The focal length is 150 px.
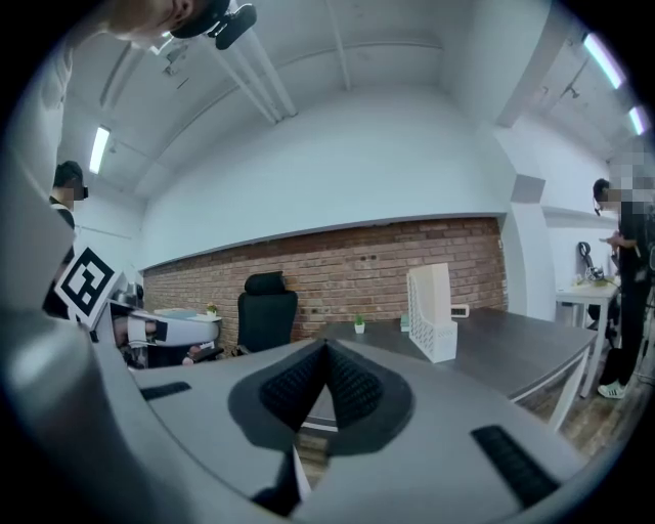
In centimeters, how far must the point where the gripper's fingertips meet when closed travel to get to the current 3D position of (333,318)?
101.5

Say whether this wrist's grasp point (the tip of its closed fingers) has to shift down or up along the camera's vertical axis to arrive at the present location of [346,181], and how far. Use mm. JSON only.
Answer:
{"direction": "up", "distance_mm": 624}

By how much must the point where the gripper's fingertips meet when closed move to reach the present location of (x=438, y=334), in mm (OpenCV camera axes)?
(344, 169, 292)

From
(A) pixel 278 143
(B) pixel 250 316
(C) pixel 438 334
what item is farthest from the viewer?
(A) pixel 278 143

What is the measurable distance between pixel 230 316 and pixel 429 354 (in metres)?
1.568

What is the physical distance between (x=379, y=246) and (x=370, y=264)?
0.461 feet

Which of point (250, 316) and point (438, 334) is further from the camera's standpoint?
point (250, 316)

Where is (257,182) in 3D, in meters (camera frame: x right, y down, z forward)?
(-0.646, -0.711, 1.199)

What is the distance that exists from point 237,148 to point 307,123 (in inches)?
33.50

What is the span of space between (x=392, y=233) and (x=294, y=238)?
738 mm

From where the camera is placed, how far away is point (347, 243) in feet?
3.580

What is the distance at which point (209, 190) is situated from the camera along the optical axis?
1.380m

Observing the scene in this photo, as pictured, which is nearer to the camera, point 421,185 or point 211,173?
point 421,185

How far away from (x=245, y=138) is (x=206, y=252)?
1353mm

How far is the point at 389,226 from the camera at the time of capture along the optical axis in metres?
1.031

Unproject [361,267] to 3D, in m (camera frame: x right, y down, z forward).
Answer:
(0.216, 0.032, 1.051)

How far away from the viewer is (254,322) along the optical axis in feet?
3.340

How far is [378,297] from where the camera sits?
1.004 meters

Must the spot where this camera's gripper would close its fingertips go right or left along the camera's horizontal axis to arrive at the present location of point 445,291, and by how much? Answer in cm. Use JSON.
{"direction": "right", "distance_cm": 36.6}

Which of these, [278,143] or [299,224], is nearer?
[299,224]

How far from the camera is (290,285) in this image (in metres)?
1.163

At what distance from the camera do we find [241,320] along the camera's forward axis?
1.045 meters

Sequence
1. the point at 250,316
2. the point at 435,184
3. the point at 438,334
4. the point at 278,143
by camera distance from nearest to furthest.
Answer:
the point at 438,334 < the point at 435,184 < the point at 250,316 < the point at 278,143

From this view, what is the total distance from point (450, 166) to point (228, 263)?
2055 millimetres

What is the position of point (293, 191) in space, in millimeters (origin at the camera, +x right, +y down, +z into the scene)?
(-283, -542, 1095)

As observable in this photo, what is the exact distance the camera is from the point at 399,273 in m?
0.987

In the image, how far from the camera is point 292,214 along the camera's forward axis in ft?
3.525
